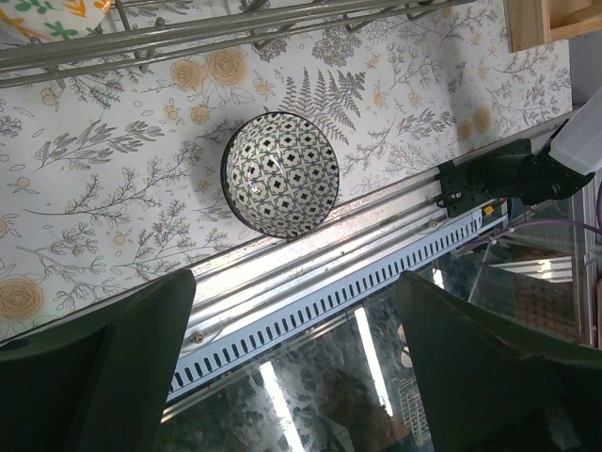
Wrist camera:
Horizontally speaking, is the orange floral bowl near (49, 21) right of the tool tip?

No.

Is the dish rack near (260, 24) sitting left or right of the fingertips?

Left.

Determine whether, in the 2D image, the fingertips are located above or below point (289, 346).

Above.

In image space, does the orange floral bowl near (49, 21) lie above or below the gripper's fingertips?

Above.

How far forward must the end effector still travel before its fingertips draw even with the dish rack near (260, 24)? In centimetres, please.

17.1 centimetres.

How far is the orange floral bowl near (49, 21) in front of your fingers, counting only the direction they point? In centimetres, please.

17.4 centimetres.

